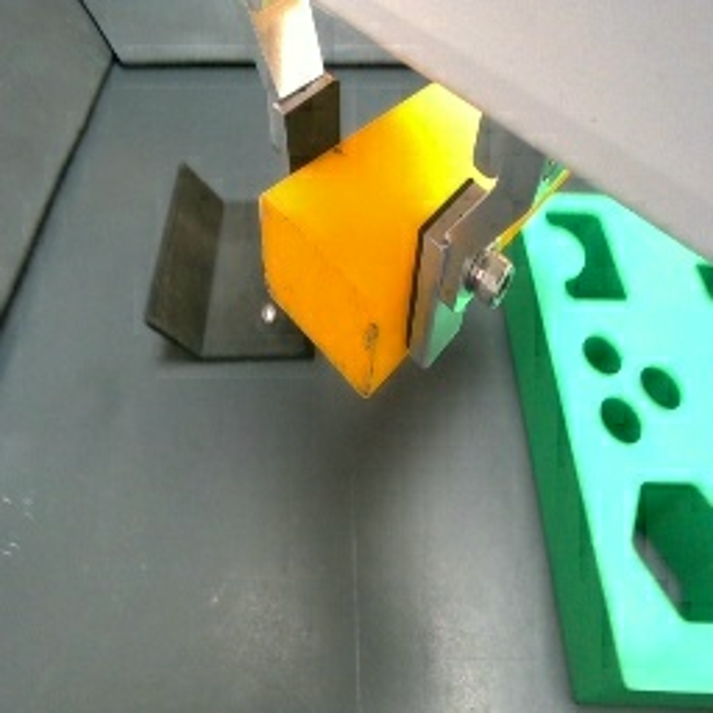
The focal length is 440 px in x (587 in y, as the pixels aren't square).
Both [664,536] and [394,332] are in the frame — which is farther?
[664,536]

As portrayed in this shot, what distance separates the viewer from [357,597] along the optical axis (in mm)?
236

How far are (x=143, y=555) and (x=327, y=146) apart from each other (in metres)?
0.197

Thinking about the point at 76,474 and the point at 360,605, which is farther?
the point at 76,474

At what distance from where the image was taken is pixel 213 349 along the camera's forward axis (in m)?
0.299

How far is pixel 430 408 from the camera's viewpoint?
288mm

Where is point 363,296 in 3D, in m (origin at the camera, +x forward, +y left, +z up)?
(0.125, -0.004, 0.013)

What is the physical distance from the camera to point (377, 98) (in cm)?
44.5

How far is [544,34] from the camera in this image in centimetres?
6.1

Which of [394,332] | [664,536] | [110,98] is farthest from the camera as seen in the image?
[110,98]

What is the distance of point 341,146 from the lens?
15.9 centimetres

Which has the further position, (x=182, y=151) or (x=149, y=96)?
(x=149, y=96)

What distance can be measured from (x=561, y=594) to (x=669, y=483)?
68 millimetres

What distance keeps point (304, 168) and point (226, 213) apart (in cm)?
22.7

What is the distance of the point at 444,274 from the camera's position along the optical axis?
12.3cm

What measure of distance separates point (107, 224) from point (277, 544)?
10.18 inches

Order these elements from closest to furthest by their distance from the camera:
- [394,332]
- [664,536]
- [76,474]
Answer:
[394,332] → [664,536] → [76,474]

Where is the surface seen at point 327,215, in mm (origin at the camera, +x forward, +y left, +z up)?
(140, 7, 34)

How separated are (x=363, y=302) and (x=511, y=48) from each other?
6.9 cm

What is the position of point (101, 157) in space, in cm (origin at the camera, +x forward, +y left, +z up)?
(40.3, 23.1, 14.0)

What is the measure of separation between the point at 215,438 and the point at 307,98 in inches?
7.05

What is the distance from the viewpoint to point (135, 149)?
40.8cm

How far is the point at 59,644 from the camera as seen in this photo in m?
0.224
